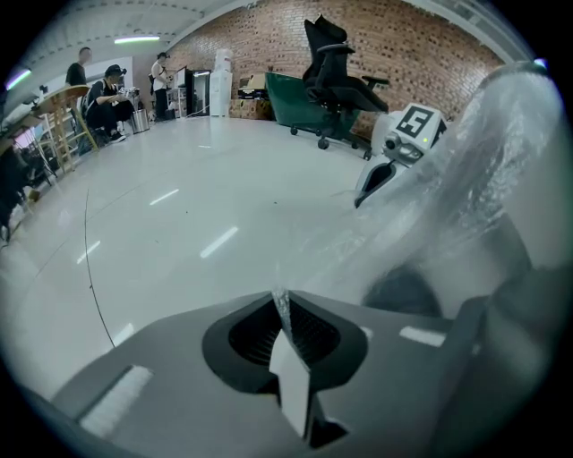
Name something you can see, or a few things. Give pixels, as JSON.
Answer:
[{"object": "film", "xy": [466, 179]}]

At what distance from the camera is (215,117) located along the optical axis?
1794 millimetres

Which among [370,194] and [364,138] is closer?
[370,194]

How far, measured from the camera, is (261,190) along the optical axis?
1.021 ft

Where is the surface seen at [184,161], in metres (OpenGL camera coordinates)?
(-0.346, 0.235, -0.391)

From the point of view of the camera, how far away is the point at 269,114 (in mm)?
1800

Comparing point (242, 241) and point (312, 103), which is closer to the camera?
point (242, 241)

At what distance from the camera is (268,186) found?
32.9 centimetres

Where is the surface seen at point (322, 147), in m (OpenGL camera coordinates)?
(0.249, 0.495, -0.742)

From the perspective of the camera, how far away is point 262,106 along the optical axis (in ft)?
5.378

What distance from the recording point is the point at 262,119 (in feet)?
5.886

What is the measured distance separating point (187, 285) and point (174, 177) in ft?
1.082

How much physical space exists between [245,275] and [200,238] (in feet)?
0.318

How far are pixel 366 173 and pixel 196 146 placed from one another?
0.706m

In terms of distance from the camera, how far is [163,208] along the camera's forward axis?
0.223m

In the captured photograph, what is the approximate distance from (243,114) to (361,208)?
241.6 cm

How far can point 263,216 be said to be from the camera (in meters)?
0.250

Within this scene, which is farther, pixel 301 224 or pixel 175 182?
pixel 175 182
